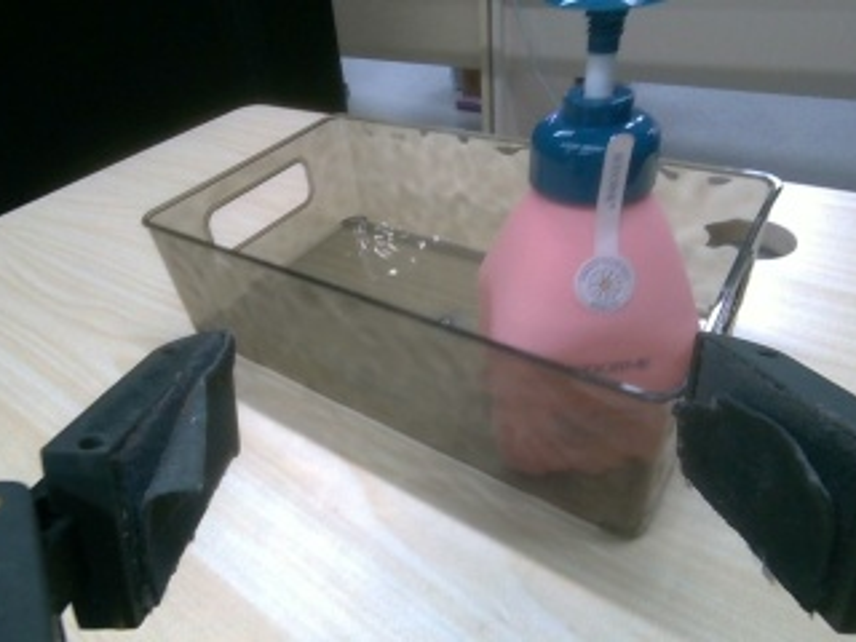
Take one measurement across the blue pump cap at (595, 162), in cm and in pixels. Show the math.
True size ≈ 2.9 cm
Endpoints: (595, 100), (595, 204)
Size in the image = 204 - 100 = 104 px
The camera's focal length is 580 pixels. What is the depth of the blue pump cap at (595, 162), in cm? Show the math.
Distance = focal length × true size / size in the image = 580 × 2.9 / 104 = 16.2 cm
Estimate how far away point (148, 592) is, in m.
0.070
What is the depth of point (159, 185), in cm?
51.6
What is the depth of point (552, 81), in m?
1.592
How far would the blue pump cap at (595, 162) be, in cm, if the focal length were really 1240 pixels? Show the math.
Distance = focal length × true size / size in the image = 1240 × 2.9 / 104 = 34.6 cm
